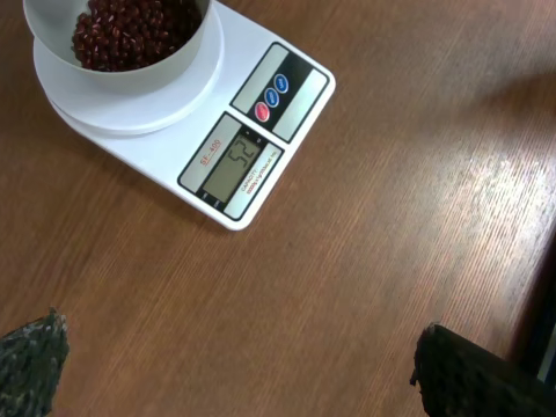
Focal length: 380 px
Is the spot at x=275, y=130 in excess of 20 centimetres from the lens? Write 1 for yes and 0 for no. 1
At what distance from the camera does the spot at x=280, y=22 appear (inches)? I'd say 13.2 inches.
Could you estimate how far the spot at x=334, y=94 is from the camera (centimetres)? About 32.5 centimetres.
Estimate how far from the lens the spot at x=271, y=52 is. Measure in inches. 11.9 inches, roughly.
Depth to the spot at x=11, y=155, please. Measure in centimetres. Around 28.6 centimetres.
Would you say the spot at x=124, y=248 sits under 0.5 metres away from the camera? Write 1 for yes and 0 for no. 1
